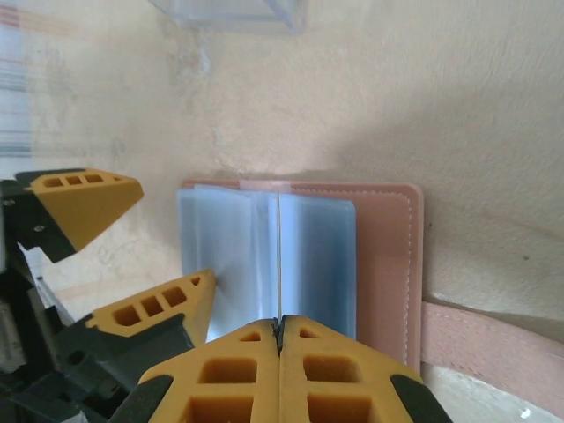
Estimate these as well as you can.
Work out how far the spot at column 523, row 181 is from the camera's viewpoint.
~0.097 metres
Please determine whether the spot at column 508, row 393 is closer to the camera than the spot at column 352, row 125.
yes
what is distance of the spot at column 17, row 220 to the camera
~0.204 metres
